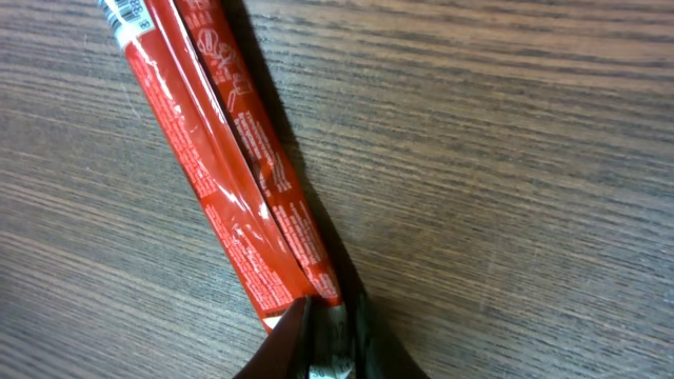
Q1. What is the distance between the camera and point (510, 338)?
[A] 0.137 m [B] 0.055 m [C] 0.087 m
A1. C

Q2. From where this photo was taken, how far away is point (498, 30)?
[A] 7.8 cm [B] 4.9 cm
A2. A

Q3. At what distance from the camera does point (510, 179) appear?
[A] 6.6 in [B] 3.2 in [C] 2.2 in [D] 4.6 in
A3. B

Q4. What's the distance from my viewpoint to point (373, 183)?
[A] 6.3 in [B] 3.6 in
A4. B

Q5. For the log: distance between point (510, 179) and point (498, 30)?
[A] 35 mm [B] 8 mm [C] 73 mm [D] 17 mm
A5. A

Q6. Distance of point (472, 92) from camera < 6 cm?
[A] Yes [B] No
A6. B

